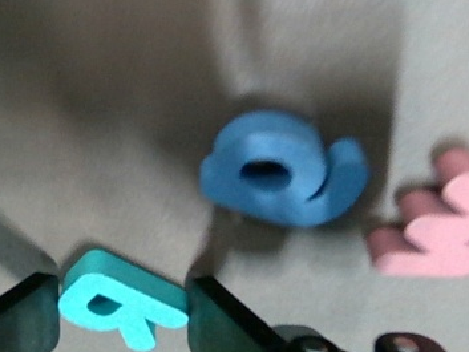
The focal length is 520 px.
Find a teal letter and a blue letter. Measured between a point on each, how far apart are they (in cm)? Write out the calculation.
Teal letter: at (121, 299), depth ≈ 13.7 cm
Blue letter: at (283, 172), depth ≈ 11.3 cm
Gap across the image ≈ 5.2 cm
Depth gap = 13.7 − 11.3 = 2.4 cm
Total distance = √(gap across the image² + depth gap²) = √(5.2² + 2.4²) = 5.7 cm
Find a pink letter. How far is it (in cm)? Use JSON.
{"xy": [447, 225], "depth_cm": 11.4}
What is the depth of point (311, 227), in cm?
12.9
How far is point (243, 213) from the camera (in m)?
0.127
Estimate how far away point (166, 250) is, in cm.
13.7
